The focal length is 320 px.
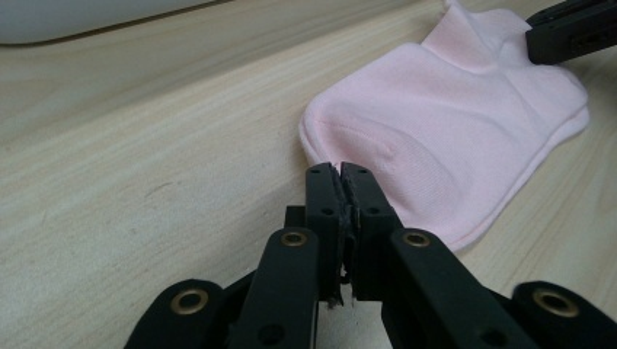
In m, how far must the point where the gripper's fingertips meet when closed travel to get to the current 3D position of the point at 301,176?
0.015

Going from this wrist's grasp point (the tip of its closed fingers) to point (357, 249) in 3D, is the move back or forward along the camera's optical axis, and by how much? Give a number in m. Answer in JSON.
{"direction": "back", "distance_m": 0.041}

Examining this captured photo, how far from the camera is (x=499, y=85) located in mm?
167

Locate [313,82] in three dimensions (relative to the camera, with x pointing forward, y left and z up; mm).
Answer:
(147, -2, 43)

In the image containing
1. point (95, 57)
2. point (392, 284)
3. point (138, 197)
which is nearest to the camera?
point (392, 284)

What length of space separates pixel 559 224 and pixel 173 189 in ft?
0.523

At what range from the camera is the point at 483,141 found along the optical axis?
0.141m

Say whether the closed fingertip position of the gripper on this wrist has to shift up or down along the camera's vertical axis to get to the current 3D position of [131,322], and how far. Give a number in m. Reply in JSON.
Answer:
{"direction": "down", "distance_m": 0.033}

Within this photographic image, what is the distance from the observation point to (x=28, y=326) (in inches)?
3.19

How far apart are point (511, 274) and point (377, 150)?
0.071 metres

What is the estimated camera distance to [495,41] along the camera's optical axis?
7.27 inches

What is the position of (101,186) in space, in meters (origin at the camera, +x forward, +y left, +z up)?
(0.102, 0.068, -0.004)

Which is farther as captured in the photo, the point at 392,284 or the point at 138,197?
the point at 138,197

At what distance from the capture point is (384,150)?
11.0cm

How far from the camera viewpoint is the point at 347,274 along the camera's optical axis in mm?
77

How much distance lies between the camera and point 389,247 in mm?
65

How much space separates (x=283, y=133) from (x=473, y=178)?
3.12 inches

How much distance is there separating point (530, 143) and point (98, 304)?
0.610 ft

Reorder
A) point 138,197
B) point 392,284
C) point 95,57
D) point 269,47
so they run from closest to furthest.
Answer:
point 392,284, point 138,197, point 95,57, point 269,47

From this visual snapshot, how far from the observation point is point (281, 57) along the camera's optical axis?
0.151 meters

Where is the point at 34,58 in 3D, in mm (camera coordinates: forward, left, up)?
(120, 105, 44)

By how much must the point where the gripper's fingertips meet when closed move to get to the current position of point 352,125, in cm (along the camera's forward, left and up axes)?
(0.3, -0.7, 2.5)

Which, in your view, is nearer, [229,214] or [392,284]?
[392,284]

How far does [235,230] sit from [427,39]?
0.494ft

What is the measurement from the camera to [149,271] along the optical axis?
93 mm

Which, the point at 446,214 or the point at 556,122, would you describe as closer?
the point at 446,214

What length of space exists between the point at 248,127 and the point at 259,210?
0.036 meters
